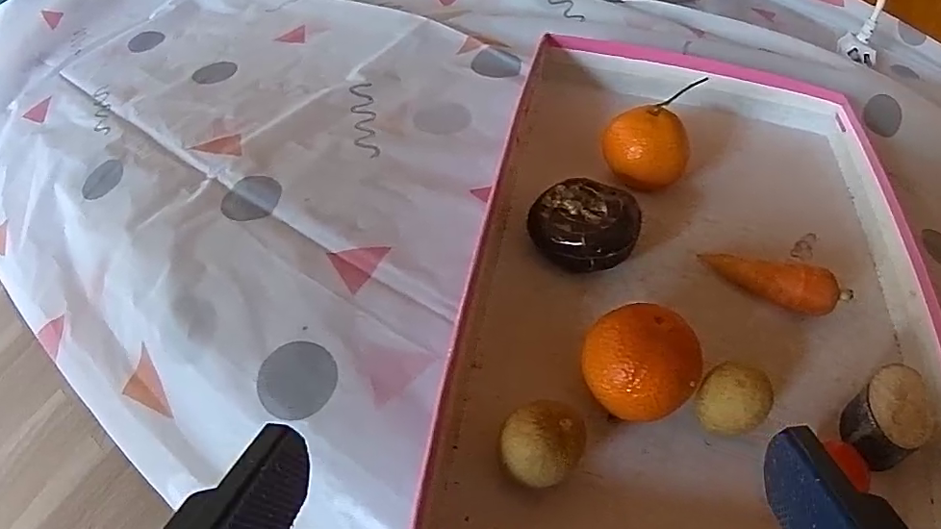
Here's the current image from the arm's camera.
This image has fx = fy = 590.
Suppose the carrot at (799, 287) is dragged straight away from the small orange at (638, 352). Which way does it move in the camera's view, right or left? right
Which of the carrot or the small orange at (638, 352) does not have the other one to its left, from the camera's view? the small orange
